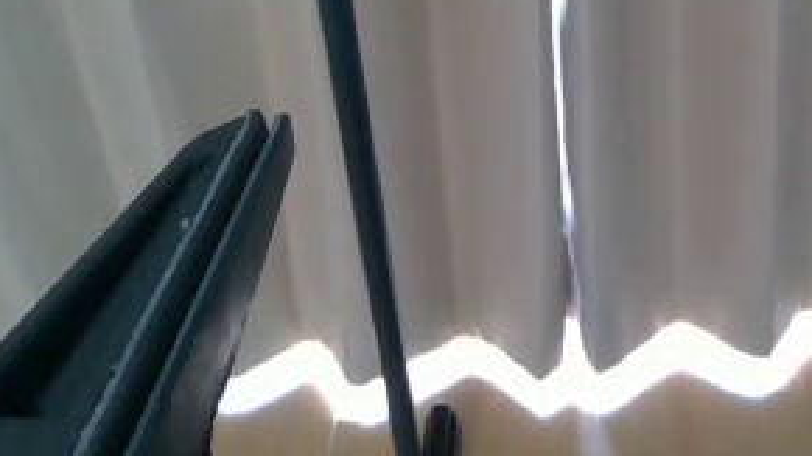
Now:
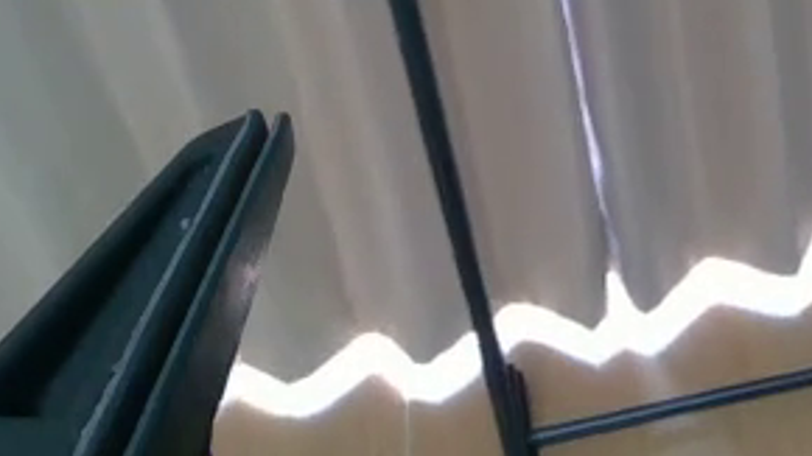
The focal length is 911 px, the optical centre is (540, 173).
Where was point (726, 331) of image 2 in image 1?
[682, 406]
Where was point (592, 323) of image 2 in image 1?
[541, 371]
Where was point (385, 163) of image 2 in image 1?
[341, 173]
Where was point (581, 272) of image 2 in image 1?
[537, 314]
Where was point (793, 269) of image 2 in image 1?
[766, 350]
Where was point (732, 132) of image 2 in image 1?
[721, 196]
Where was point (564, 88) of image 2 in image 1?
[544, 123]
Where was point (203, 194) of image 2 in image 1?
on the gripper
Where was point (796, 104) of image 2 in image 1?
[795, 178]
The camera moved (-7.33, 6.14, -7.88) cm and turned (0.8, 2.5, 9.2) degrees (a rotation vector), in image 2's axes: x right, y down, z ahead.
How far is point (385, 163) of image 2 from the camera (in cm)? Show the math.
Match in image 1: (341, 173)
Lens distortion: small
Without the rotation = (341, 173) rotated by (-0.8, -2.5, -9.2) degrees = (303, 221)
Disparity in x = 303 − 385 = -82 px
Pixels from centre = 303 − 540 = -237 px
Depth = (focal length × move right − pixels from centre × move ahead) / disparity = (911 × (-7.33) − (-237) × (-7.88)) / (-82) = (-6677.63 − 1867.56) / (-82) = -8545.19 / (-82) = 104.2 cm
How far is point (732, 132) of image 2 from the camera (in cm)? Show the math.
Match in image 1: (721, 196)
Lens distortion: small
Without the rotation = (721, 196) rotated by (-0.8, -2.5, -9.2) degrees = (683, 183)
Disparity in y = 183 − 132 = 51 px
Pixels from centre = 183 − 173 = 10 px
Depth = (focal length × move down − pixels from centre × move ahead) / disparity = (911 × 6.14 − 10 × (-7.88)) / 51 = (5593.54 − (-78.8)) / 51 = 5672.34 / 51 = 111.2 cm
